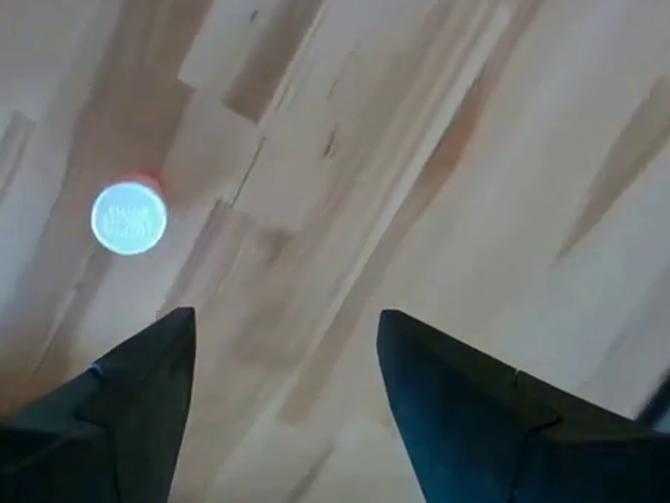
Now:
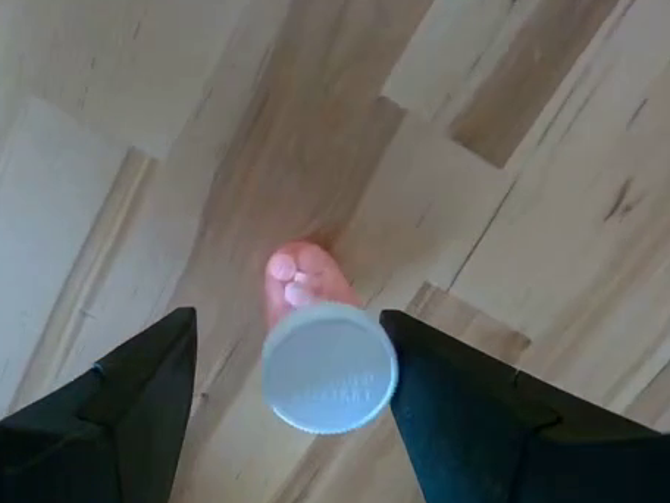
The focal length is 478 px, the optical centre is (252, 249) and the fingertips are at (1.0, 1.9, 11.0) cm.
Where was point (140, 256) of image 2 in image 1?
[25, 188]
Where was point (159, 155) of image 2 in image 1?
[35, 118]
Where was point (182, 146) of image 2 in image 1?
[52, 111]
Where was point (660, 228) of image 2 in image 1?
[357, 160]
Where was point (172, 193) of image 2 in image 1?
[46, 144]
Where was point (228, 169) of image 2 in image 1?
[83, 128]
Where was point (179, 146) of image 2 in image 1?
[50, 111]
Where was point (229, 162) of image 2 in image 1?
[83, 123]
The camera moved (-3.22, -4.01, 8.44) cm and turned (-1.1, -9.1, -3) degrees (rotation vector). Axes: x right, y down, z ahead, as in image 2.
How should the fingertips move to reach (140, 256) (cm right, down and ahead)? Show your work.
Same point in image 1: (25, 188)
Lens distortion: small
With the camera's turn undone = (25, 188) rotated by (1.1, 9.1, 3) degrees = (115, 173)
Parallax in y = 173 − 256 = -83 px
Pixels from centre = 173 − 249 = -76 px
Depth = (focal length × move down − pixels from centre × move ahead) / parallax = (478 × (-4.01) − (-76) × 8.44) / (-83) = (-1916.78 − (-641.44)) / (-83) = -1275.34 / (-83) = 15.4 cm
Right of the camera = (x − centre x) × depth / focal length = (140 − 252) × 15.4 / 478 = -3.6 cm
Down from the camera = (y − centre y) × depth / focal length = (256 − 249) × 15.4 / 478 = 0.2 cm
From the fingertips = (right, down, depth) − fingertips = (-3.6, 0.2, 15.4) − (1.0, 1.9, 11.0) = (-4.6, -1.7, 4.4) cm
Is that point where the fingertips would close? no
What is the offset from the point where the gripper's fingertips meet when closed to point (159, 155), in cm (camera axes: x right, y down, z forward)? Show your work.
Same point in image 1: (35, 118)
Lens distortion: small
With the camera's turn undone = (35, 118) rotated by (1.1, 9.1, 3) degrees = (127, 107)
Parallax in y = 107 − 155 = -48 px
Pixels from centre = 107 − 249 = -142 px
Depth = (focal length × move down − pixels from centre × move ahead) / parallax = (478 × (-4.01) − (-142) × 8.44) / (-48) = (-1916.78 − (-1198.48)) / (-48) = -718.3 / (-48) = 15.0 cm
Right of the camera = (x − centre x) × depth / focal length = (159 − 252) × 15.0 / 478 = -2.9 cm
Down from the camera = (y − centre y) × depth / focal length = (155 − 249) × 15.0 / 478 = -2.9 cm
From the fingertips = (right, down, depth) − fingertips = (-2.9, -2.9, 15.0) − (1.0, 1.9, 11.0) = (-3.9, -4.8, 4.0) cm
Is that point where the fingertips would close? no
